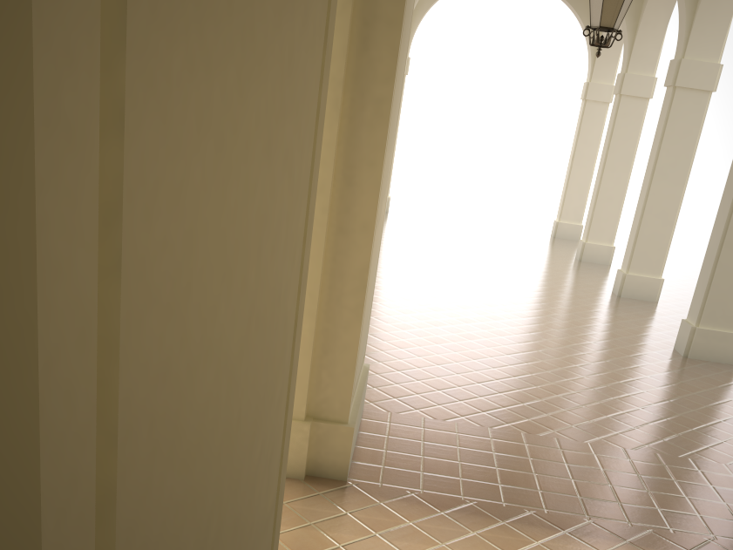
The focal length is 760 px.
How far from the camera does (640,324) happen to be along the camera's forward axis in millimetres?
11884

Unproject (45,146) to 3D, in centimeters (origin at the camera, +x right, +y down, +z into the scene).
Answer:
(-21, -8, 51)

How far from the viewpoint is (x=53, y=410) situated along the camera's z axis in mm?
554

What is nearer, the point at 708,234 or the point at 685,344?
the point at 685,344

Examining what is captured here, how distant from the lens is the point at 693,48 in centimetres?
1321

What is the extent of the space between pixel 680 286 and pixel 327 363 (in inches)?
506

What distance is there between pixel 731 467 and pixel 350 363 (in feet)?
12.3

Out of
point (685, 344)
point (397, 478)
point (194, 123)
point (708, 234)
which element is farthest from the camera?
point (708, 234)

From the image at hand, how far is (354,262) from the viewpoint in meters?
5.08

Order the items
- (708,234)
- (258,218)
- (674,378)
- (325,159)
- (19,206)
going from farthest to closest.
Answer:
(708,234) → (674,378) → (325,159) → (258,218) → (19,206)

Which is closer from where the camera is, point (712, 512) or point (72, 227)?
point (72, 227)

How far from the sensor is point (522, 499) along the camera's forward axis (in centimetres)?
540

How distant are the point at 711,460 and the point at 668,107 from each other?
8.30 meters

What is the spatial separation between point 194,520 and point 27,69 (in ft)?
2.36

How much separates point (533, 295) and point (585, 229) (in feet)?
18.3

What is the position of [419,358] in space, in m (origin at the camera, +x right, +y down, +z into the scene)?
(0.60, 0.94, 8.54)

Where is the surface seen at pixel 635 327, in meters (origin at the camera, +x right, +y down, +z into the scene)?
(4.10, 0.80, 11.66)

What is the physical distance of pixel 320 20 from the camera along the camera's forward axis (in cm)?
160

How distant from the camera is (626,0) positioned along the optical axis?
7846mm

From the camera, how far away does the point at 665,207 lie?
44.9 feet

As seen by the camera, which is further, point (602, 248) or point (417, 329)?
point (602, 248)

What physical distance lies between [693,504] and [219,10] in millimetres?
5896

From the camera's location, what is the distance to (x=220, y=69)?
0.91m
